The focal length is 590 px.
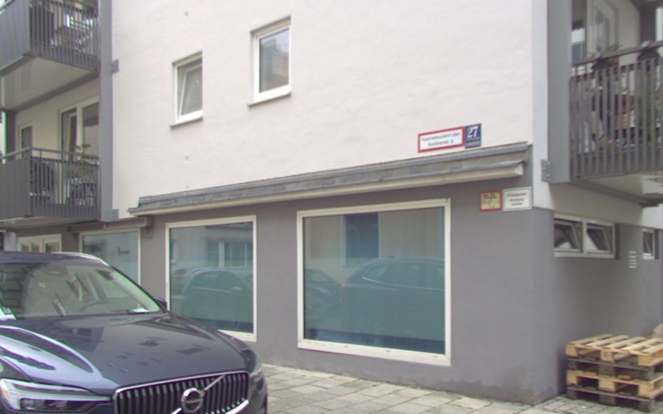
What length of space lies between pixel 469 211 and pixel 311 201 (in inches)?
91.6

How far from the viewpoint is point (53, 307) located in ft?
17.6

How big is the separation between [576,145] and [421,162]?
1.61m

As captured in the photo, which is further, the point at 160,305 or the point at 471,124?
the point at 471,124

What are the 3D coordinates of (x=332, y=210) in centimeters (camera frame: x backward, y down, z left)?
(-751, 5, -1)

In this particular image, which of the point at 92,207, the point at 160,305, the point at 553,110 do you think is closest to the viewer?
the point at 160,305

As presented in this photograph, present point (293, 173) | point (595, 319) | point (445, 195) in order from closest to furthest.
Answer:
point (445, 195), point (595, 319), point (293, 173)

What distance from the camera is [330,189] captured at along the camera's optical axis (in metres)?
7.34

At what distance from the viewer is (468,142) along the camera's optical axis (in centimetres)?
632

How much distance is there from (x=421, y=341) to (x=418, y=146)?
218 centimetres

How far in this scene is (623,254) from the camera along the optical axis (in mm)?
7832

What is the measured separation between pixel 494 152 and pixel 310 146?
266 cm

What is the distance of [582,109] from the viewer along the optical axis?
6071 millimetres

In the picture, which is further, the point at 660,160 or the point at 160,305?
the point at 660,160

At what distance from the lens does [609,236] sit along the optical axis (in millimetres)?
7939

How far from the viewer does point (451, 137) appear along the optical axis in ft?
21.2

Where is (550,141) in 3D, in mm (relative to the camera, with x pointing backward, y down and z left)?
(-6089, -643, -2234)

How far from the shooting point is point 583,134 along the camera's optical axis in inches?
239

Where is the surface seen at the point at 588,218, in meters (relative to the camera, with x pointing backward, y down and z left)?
(-7.14, 0.13, -3.10)

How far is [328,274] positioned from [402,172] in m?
1.77

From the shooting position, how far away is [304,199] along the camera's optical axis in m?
7.90

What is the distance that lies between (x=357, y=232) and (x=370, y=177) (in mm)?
854

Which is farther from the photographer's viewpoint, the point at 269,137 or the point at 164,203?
the point at 164,203
